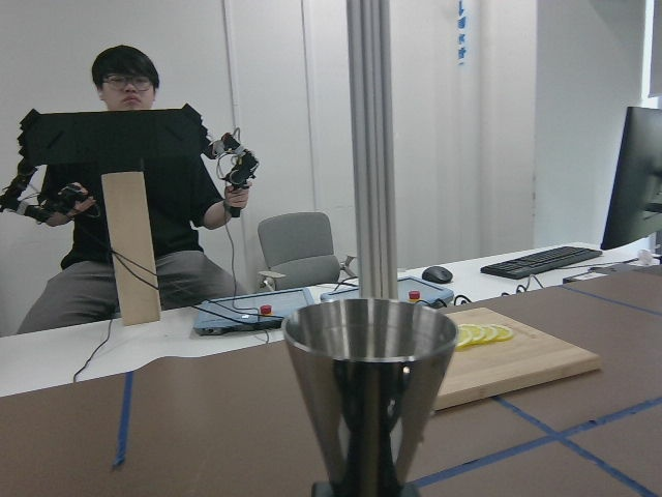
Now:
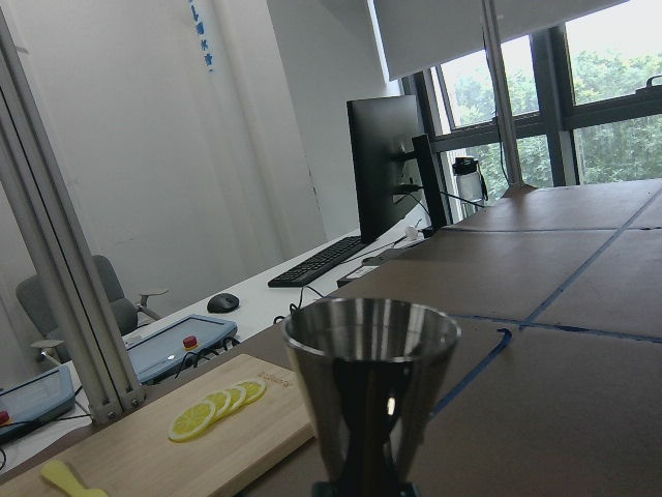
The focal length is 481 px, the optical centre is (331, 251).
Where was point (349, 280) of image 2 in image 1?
[576, 280]
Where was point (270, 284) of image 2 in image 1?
[482, 270]
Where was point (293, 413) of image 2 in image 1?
[543, 356]
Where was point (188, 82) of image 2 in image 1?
[433, 72]
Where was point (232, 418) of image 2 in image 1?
[486, 346]
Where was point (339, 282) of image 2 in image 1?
[565, 280]
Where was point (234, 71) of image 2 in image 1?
[481, 67]
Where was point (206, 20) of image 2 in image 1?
[471, 14]
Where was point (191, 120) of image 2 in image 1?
[427, 108]
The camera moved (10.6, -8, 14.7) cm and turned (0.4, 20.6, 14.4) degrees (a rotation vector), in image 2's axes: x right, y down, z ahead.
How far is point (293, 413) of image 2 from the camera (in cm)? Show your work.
Same point in image 1: (543, 356)
Lens distortion: small
Without the rotation = (543, 356) rotated by (-0.4, -20.6, -14.4) degrees = (377, 319)
Parallax in y = 319 − 413 = -94 px
Pixels from centre = 319 − 251 = 68 px
Depth = (focal length × move down − pixels from centre × move ahead) / parallax = (481 × (-8) − 68 × 14.7) / (-94) = (-3848 − 999.6) / (-94) = -4847.6 / (-94) = 51.6 cm
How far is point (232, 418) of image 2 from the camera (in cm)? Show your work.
Same point in image 1: (486, 346)
Lens distortion: small
Without the rotation = (486, 346) rotated by (-0.4, -20.6, -14.4) degrees = (328, 326)
Parallax in x = 328 − 232 = 96 px
Pixels from centre = 328 − 331 = -3 px
Depth = (focal length × move right − pixels from centre × move ahead) / parallax = (481 × 10.6 − (-3) × 14.7) / 96 = (5098.6 − (-44.1)) / 96 = 5142.7 / 96 = 53.6 cm
